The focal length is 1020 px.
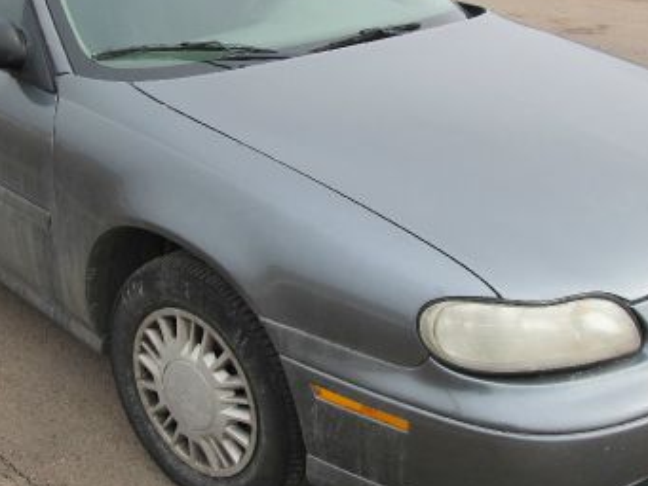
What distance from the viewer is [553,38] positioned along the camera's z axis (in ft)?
12.1

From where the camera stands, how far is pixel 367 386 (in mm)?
2243

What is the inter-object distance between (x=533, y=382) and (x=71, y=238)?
145 centimetres

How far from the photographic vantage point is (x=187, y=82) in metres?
2.85

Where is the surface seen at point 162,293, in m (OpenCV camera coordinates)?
(-0.42, 0.13, 2.67)

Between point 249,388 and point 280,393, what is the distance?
10cm

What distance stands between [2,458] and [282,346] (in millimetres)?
1147

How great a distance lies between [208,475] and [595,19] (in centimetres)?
915

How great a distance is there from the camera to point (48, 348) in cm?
365

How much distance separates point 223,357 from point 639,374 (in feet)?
3.28

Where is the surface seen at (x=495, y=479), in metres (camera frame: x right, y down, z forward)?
(0.36, 0.50, 2.17)

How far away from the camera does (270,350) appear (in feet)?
8.01

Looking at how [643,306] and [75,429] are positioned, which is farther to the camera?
[75,429]

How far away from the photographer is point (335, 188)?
2404 mm

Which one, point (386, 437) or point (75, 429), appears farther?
point (75, 429)

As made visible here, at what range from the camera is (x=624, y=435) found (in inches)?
85.5

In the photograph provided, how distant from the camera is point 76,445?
3094 mm

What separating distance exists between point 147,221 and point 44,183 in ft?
1.76

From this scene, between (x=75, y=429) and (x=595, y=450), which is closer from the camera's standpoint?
(x=595, y=450)

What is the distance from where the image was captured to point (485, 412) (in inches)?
84.2

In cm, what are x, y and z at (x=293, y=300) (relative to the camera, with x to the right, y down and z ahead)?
(-7, 13, 233)
